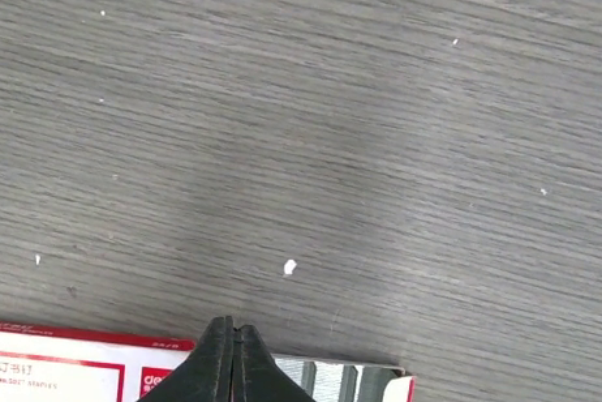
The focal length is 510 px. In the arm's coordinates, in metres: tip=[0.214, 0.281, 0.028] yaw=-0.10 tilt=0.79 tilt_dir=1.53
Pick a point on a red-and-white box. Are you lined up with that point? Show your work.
Red-and-white box: pixel (29, 368)
Spot straight below the gripper: (235, 326)
Error right in the image ≈ -0.062 m
Error up in the image ≈ -0.011 m
Image right, in the arm's axes = (cos(yaw), sin(yaw)) = (cos(-0.10), sin(-0.10)) = (0.995, -0.100)
Image up, in the arm's axes = (-sin(yaw), cos(yaw)) = (0.100, 0.995)
Move = error right × image right + error up × image up = -0.062 × (0.995, -0.100) + (-0.011) × (0.100, 0.995) = (-0.063, -0.005) m
New position = tip + move = (0.214, 0.281) + (-0.063, -0.005) = (0.151, 0.276) m
Distance to move = √((-0.063)² + (-0.005)²) = 0.063 m
Lined up (within 0.02 m)? 0.063 ≥ 0.02, so no
